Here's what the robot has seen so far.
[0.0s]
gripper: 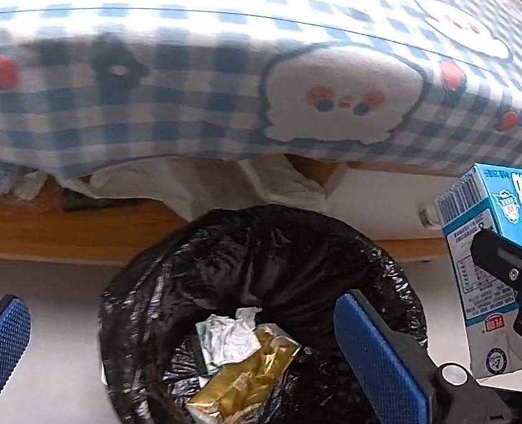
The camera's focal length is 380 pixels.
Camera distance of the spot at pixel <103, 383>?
Roughly 46.5 cm.
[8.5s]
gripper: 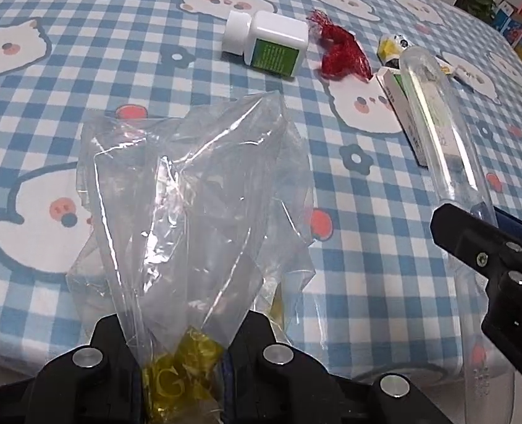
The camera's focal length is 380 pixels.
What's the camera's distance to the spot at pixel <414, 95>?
About 17.9 cm from the camera.
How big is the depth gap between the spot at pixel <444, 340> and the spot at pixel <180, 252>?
Around 14.0 cm deeper.
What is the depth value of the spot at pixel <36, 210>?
Somewhere near 19.1 cm.
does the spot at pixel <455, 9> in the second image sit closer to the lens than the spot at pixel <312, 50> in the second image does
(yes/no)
no
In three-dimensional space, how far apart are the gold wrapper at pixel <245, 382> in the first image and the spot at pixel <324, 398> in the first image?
About 10.3 cm.
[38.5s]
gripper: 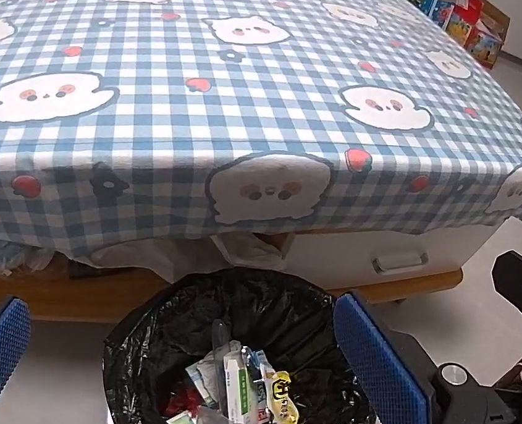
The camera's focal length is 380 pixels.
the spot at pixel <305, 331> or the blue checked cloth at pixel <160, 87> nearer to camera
The blue checked cloth at pixel <160, 87> is closer to the camera.
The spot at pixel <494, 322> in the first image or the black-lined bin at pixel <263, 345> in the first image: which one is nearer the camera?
The spot at pixel <494, 322> in the first image, it seems.
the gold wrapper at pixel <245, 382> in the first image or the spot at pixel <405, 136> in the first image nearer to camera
It looks like the spot at pixel <405, 136> in the first image is nearer.
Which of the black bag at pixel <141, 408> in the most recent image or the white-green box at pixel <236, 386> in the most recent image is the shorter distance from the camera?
The nearer one is the black bag.
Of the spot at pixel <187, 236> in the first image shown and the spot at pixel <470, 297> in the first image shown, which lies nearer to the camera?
The spot at pixel <470, 297> in the first image shown, I think.
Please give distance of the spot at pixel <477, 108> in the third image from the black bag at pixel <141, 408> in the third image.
My estimate is 54.4 cm.
